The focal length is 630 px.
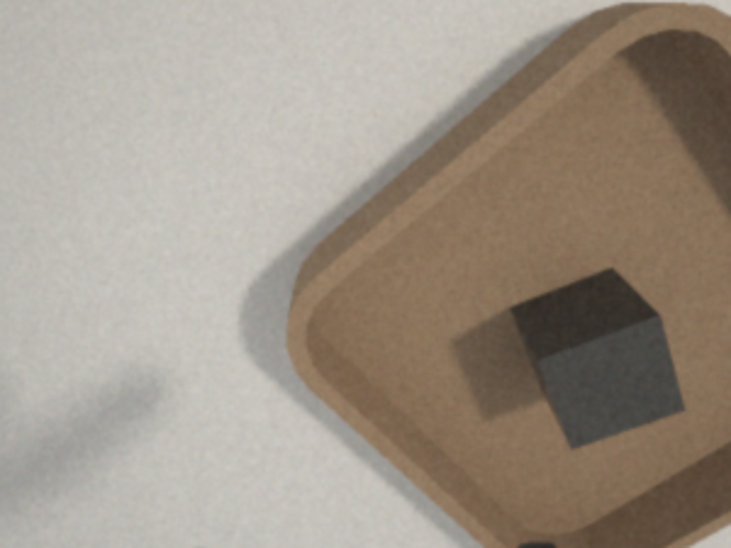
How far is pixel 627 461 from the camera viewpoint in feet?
0.973

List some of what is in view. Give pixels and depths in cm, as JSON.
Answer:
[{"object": "tray", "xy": [659, 210], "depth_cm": 24.9}, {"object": "cube", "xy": [600, 356], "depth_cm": 22.3}]

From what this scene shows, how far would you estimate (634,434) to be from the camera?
29.1 centimetres

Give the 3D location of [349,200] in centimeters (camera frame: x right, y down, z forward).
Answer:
(-0.6, -2.7, 24.8)

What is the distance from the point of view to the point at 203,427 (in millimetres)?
287

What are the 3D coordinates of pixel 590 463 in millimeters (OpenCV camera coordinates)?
(108, 92, 297)

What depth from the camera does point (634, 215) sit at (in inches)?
9.83

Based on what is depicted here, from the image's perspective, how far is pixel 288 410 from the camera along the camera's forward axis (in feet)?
0.933

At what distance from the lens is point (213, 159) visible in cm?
24.0

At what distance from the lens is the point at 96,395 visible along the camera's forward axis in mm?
279

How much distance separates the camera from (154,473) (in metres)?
0.297
